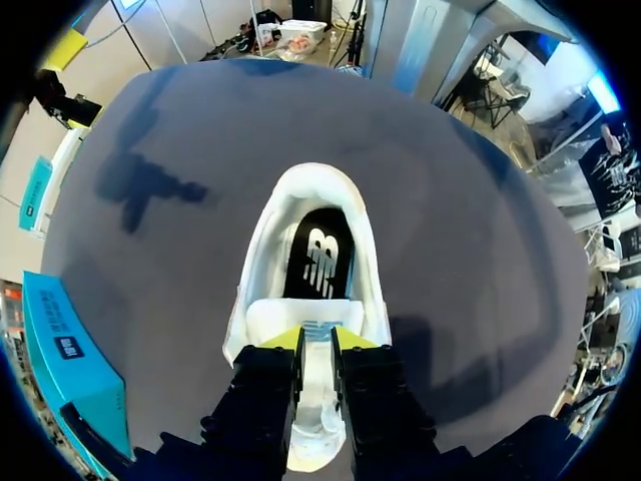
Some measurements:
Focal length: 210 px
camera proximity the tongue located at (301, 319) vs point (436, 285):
The tongue located at (301, 319)
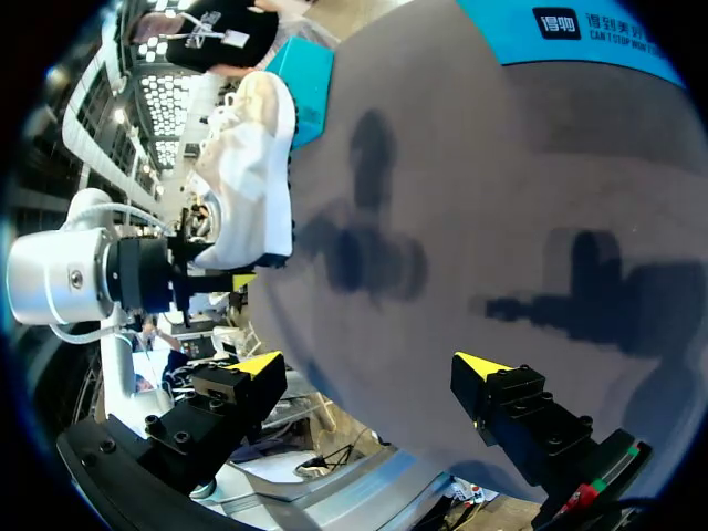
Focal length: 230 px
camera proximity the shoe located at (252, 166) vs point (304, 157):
The shoe located at (252, 166)
